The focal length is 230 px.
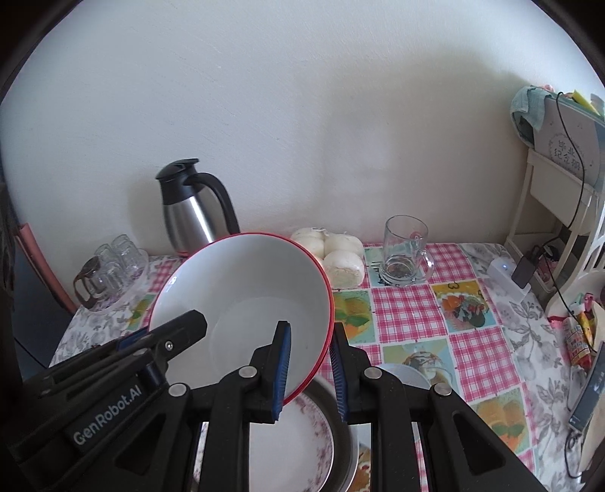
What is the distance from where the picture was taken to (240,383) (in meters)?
0.07

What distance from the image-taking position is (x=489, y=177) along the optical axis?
0.41 m

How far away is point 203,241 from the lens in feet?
1.32

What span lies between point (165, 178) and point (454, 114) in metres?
0.58

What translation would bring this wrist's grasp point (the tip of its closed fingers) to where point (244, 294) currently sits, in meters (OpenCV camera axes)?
(-0.049, -0.015, 0.044)

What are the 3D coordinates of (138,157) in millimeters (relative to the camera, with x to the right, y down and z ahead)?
(-434, -282, 435)

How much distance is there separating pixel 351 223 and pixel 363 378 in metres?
0.50

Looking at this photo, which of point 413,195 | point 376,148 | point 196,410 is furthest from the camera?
point 413,195

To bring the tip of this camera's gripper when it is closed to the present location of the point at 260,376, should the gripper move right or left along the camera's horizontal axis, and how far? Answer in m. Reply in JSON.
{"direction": "left", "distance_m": 0.018}

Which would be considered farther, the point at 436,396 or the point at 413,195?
the point at 413,195

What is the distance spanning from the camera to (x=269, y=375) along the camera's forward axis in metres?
0.08

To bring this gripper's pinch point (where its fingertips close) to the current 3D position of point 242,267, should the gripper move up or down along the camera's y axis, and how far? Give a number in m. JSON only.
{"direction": "up", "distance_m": 0.036}

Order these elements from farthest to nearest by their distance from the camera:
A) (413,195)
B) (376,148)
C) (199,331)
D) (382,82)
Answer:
(413,195)
(376,148)
(382,82)
(199,331)

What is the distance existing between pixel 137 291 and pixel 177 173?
0.38 metres

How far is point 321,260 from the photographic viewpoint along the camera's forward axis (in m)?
0.42

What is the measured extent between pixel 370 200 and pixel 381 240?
116mm

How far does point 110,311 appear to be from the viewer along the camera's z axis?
1.503 feet

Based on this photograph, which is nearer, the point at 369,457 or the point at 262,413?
the point at 262,413

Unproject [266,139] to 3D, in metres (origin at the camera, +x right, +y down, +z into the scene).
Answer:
(-0.084, -0.263, 0.425)

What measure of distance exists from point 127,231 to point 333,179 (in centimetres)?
65.5

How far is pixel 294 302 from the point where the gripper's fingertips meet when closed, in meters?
0.03

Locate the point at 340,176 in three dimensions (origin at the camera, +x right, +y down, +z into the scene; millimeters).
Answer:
(73, -195, 474)

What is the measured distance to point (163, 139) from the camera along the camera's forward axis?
0.41 m

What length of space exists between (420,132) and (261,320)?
0.47m

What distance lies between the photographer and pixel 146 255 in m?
0.59

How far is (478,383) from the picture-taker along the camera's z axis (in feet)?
0.83
